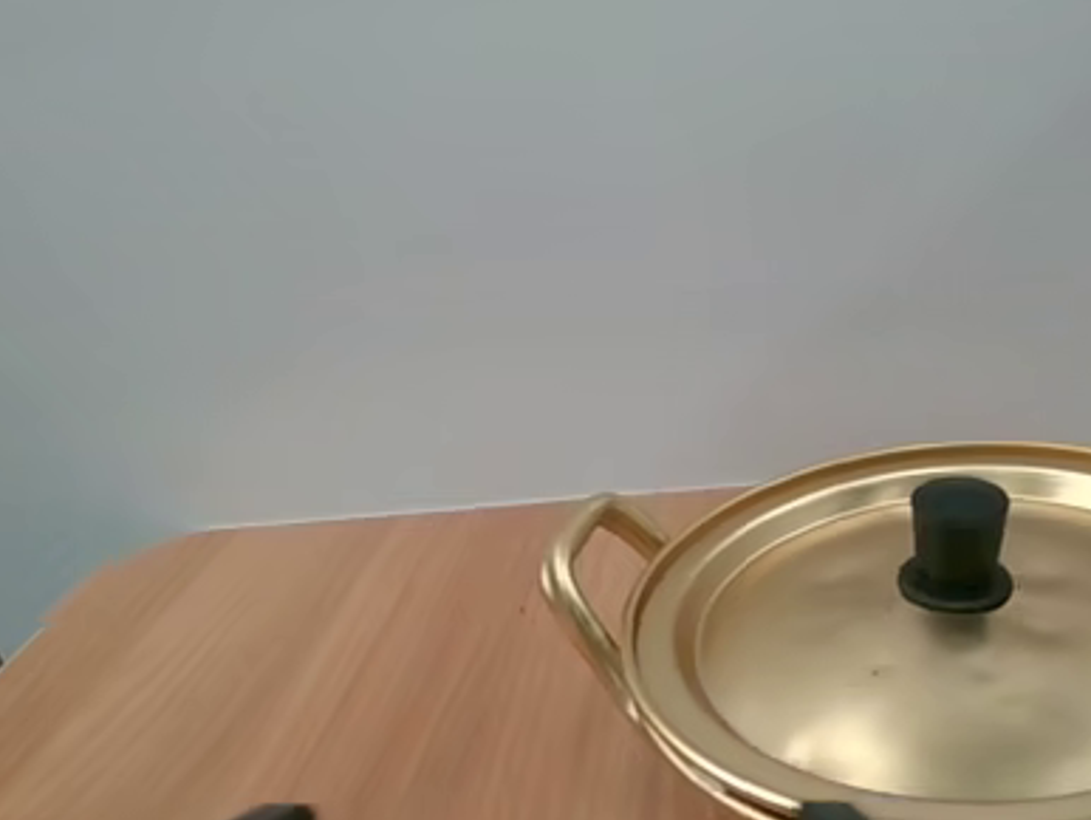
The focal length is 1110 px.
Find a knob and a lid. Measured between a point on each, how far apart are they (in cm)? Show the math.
Knob: pixel (953, 575), depth ≈ 25.6 cm
Lid: pixel (990, 646), depth ≈ 24.5 cm
Gap in the image plane ≈ 1.7 cm
Depth gap = 25.6 − 24.5 = 1.1 cm
Distance = √(gap in the image plane² + depth gap²) = √(1.7² + 1.1²) = 2.0 cm
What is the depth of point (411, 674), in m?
0.409
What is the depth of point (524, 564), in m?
0.468
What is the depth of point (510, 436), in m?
0.496
